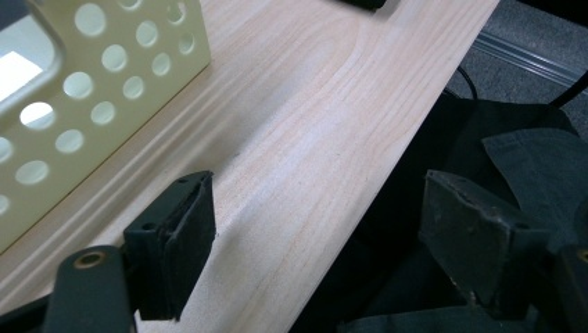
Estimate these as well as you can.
camera range to point <495, 278> ... 67 mm
point <119, 190> observed depth ... 122 mm
viewer distance to point <174, 299> ... 66 mm
point <348, 79> distance to camera ... 152 mm
camera range to point <569, 35> ... 1189 mm
point <332, 110> distance from lens ... 143 mm
